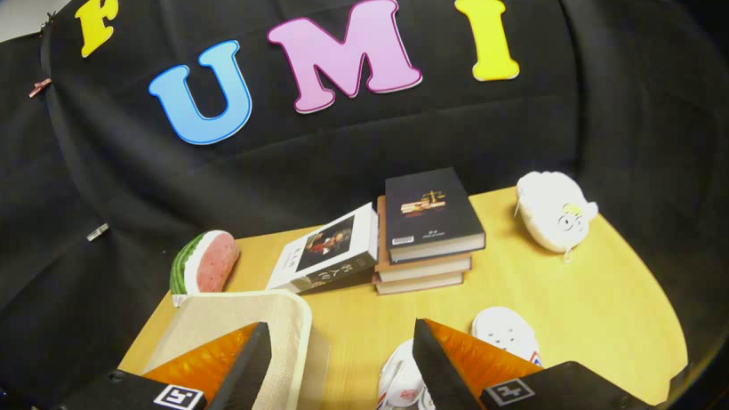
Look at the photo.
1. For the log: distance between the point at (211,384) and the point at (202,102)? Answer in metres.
Somewhere around 0.868 metres.
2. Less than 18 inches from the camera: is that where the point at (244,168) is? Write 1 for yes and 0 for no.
0
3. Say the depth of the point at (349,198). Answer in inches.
The depth is 35.2 inches.
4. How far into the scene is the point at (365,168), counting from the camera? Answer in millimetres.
846 millimetres, roughly.
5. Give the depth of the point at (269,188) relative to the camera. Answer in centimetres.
Approximately 86.6 centimetres.
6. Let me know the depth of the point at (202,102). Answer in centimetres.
Depth: 70.9 centimetres.
